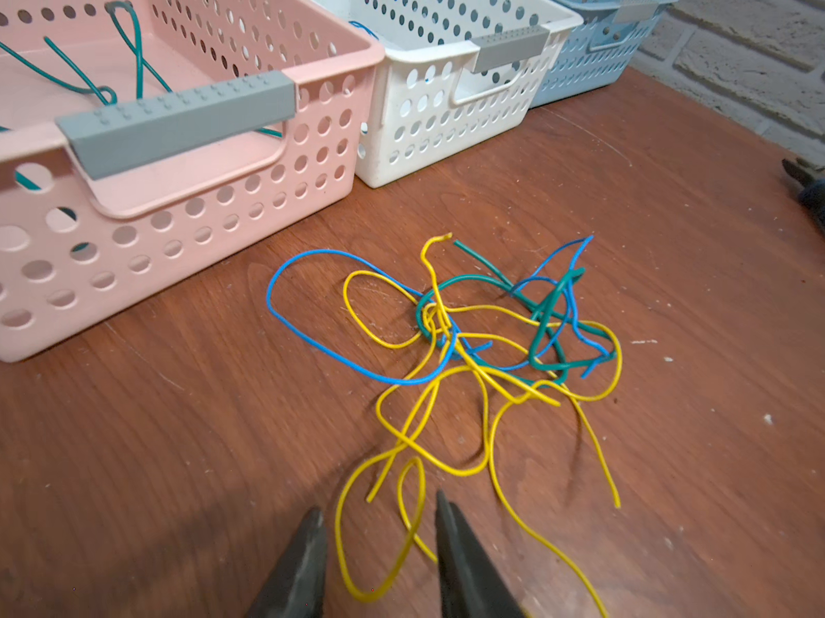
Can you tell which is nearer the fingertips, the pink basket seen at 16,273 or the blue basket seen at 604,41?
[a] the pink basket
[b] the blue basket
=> [a]
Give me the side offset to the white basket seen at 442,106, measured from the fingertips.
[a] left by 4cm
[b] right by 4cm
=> [b]
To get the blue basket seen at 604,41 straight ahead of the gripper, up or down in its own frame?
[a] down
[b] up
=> [b]
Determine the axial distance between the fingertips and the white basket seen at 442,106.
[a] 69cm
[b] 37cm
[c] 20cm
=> [c]
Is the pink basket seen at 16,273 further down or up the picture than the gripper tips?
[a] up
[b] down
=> [a]
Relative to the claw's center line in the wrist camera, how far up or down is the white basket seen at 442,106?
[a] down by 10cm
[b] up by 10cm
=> [b]
